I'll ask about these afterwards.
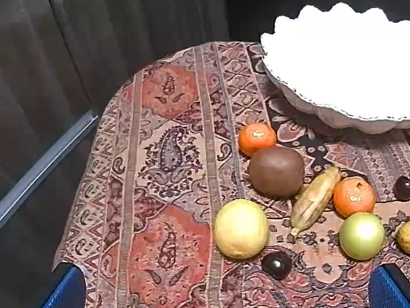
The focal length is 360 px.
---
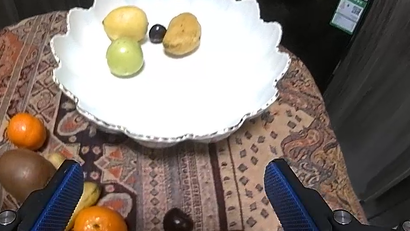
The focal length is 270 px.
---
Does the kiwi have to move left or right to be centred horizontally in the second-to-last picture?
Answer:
left
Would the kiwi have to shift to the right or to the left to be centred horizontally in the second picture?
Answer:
right
